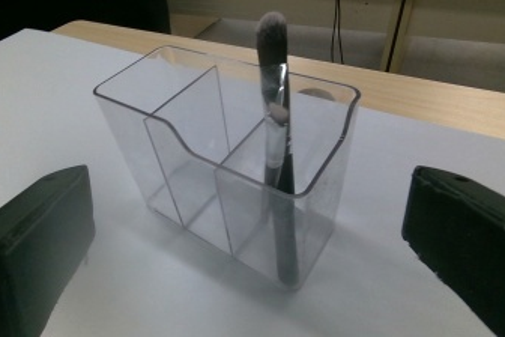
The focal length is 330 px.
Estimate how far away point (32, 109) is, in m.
0.377
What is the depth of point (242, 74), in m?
0.184
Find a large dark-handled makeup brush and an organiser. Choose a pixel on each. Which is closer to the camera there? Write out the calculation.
Large dark-handled makeup brush: pixel (272, 26), depth ≈ 15.5 cm
Organiser: pixel (181, 101), depth ≈ 17.7 cm
Comparison: 15.5 < 17.7
Answer: large dark-handled makeup brush
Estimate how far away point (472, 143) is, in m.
0.246
